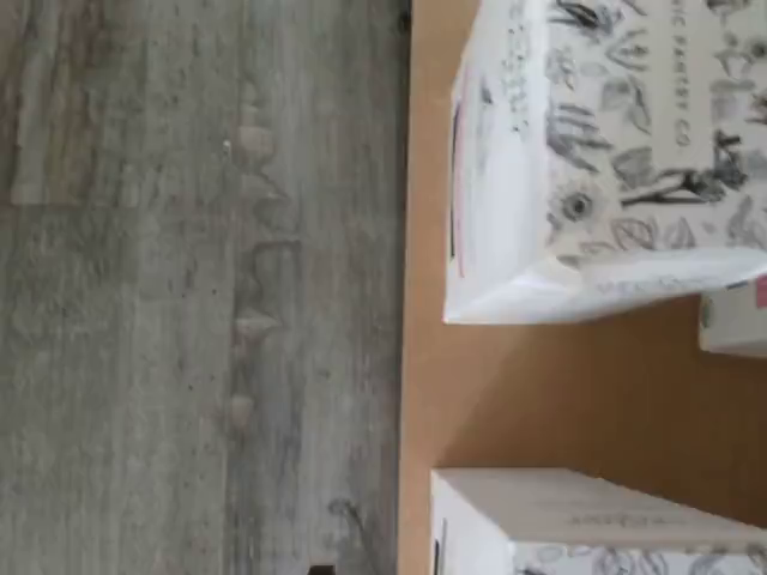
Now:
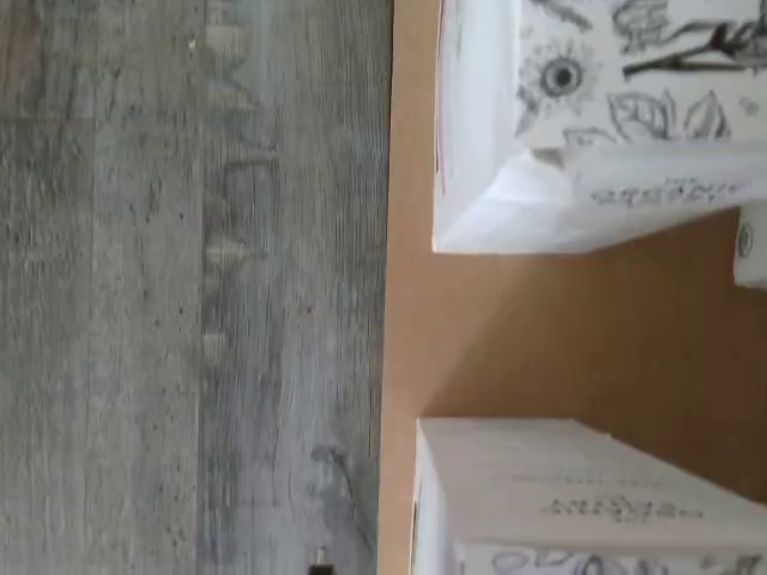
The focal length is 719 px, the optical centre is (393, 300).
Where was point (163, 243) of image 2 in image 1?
[197, 316]
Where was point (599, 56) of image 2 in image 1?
[604, 192]
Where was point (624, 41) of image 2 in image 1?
[621, 182]
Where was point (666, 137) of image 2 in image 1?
[652, 248]
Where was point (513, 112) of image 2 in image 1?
[543, 229]
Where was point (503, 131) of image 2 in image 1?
[533, 240]
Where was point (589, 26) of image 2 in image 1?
[596, 172]
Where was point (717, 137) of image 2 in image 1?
[687, 248]
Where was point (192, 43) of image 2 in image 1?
[226, 142]
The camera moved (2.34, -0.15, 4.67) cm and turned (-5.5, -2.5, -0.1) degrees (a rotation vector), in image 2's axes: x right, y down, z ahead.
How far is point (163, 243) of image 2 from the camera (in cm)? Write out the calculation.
Same point in image 1: (197, 316)
Lens distortion: small
With the camera's turn undone = (197, 316) rotated by (5.5, 2.5, 0.1) degrees = (230, 247)
Shift in x = 230 − 163 = 67 px
Pixels from centre = 230 − 393 = -163 px
Depth = (focal length × move right − pixels from centre × move ahead) ÷ shift = (719 × 2.34 − (-163) × 4.67) ÷ 67 = (1682.46 − (-761.21)) ÷ 67 = 2443.67 ÷ 67 = 36.5 cm
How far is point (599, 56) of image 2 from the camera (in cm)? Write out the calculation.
Same point in image 1: (604, 192)
Lens distortion: small
With the camera's turn undone = (604, 192) rotated by (5.5, 2.5, 0.1) degrees = (643, 119)
Shift in y = 119 − 56 = 63 px
Pixels from centre = 119 − 300 = -181 px
Depth = (focal length × move down − pixels from centre × move ahead) ÷ shift = (719 × (-0.15) − (-181) × 4.67) ÷ 63 = (-107.85 − (-845.27)) ÷ 63 = 737.42 ÷ 63 = 11.7 cm
